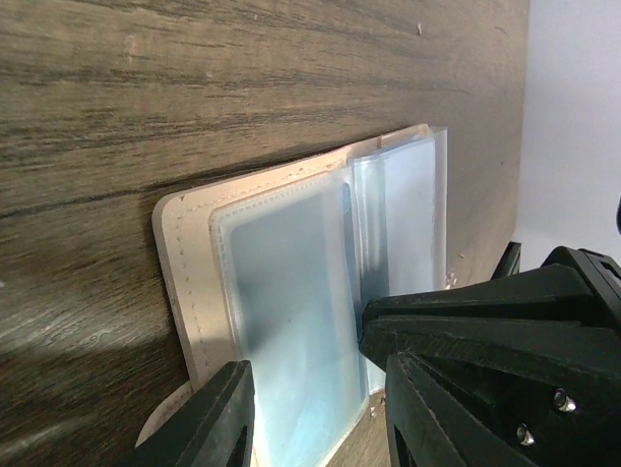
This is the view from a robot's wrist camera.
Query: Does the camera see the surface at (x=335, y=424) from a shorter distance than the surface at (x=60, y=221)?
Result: nope
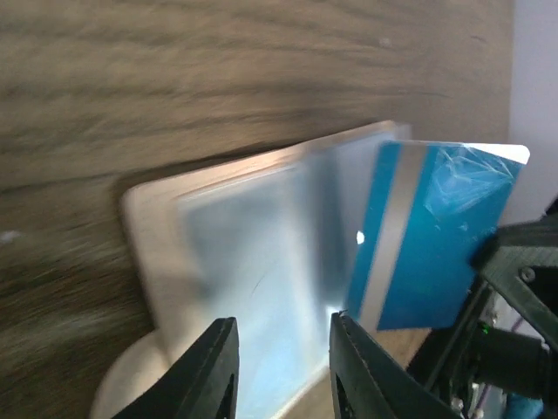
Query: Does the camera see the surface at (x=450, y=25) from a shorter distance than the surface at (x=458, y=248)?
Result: nope
